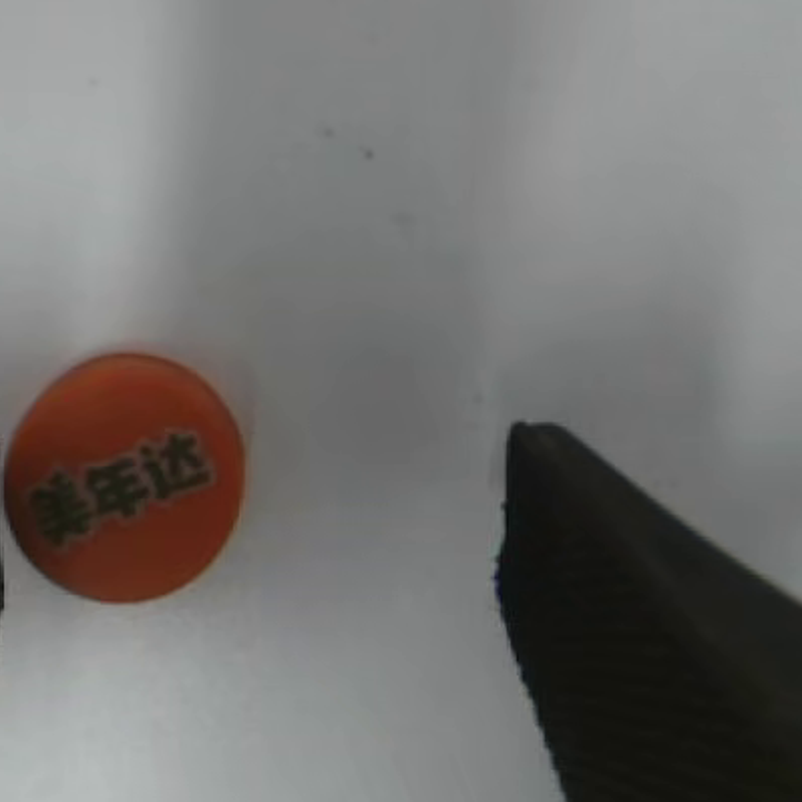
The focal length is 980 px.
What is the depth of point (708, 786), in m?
0.07
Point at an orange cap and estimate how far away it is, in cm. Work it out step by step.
Location: (125, 459)
Endpoints: (57, 582), (195, 375)
Size in the image = sqrt((195 - 57)^2 + (582 - 375)^2) = 249 px
Physical size ≈ 2.8 cm
Distance from the camera = focal length * physical size / size in the image = 980 * 2.8 / 249 = 11.0 cm
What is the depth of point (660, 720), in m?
0.08
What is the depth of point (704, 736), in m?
0.07
